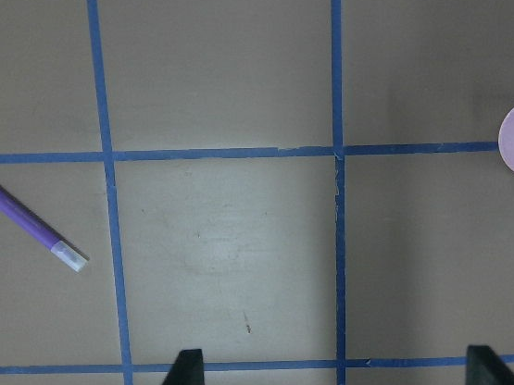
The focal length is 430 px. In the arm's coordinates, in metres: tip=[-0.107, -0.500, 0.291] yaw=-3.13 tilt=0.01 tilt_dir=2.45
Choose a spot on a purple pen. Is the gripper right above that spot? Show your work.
Purple pen: at (15, 210)
Spot straight below the gripper: (310, 222)
Gap right in the picture ≈ -0.309 m
Gap up in the picture ≈ 0.023 m
Picture right, in the arm's axes = (cos(yaw), sin(yaw)) = (cos(-3.13), sin(-3.13)) = (-1.000, -0.012)
Picture up, in the arm's axes = (-sin(yaw), cos(yaw)) = (0.012, -1.000)
Move = gap right × picture right + gap up × picture up = -0.309 × (-1.000, -0.012) + 0.023 × (0.012, -1.000) = (0.309, -0.019) m
Target = tip + move = (-0.107, -0.500) + (0.309, -0.019) = (0.202, -0.519) m
Length of the move = √(0.309² + (-0.019)²) = 0.310 m
Lined up (within 0.02 m)? 0.310 ≥ 0.02, so no
